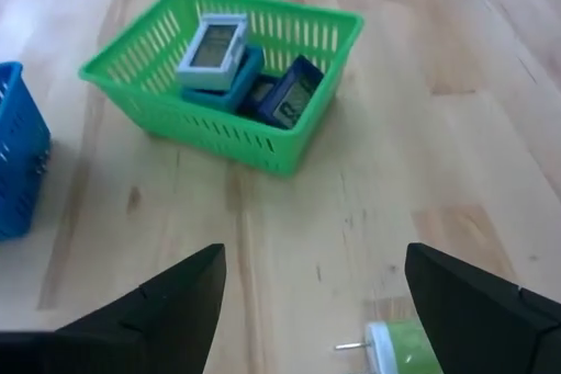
### To point the jaws dead-on at the green-white plug at (399,353), how much should they move horizontally and vertically in the gripper frame in inches? Write numbers in words.
right: one inch, down: two inches

### Work out how far the green-white plug at (399,353) is from the camera's viewpoint. Measure in inches. Write numbers in words.
six inches

